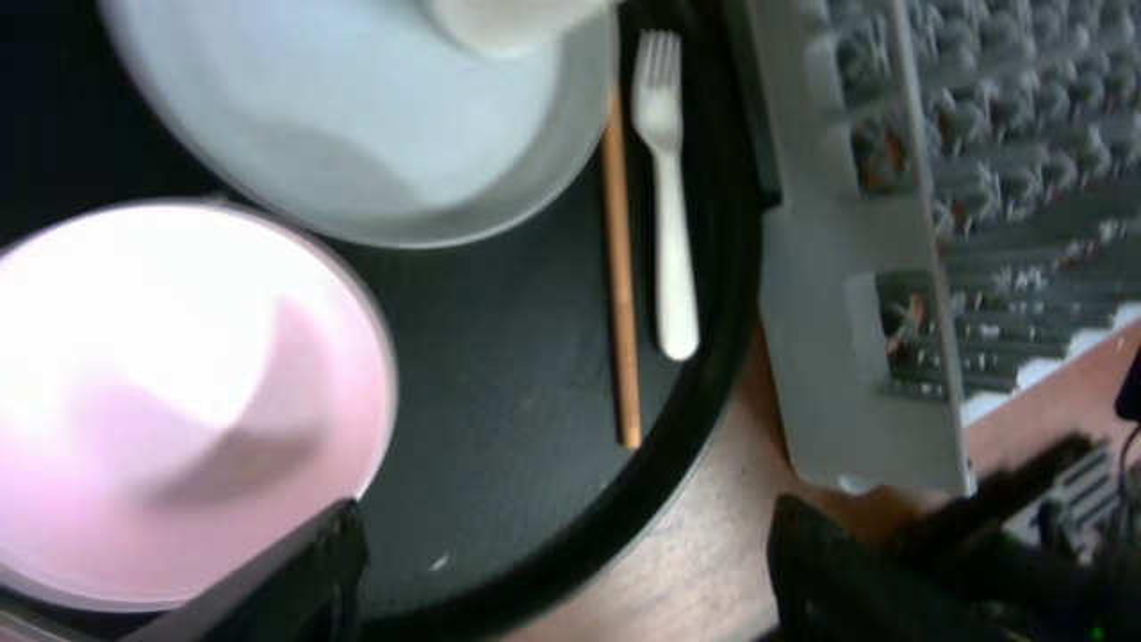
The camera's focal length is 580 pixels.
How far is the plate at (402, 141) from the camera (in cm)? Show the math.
Real size: about 17.7 cm
Edge pixels: (166, 123), (603, 123)
Size in pixels = 603 - 166 = 437 px
Distance = focal length * real size / size in pixels = 580 * 17.7 / 437 = 23.5 cm
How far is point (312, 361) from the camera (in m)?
0.224
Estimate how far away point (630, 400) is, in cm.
29.3
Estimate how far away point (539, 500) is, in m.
0.277
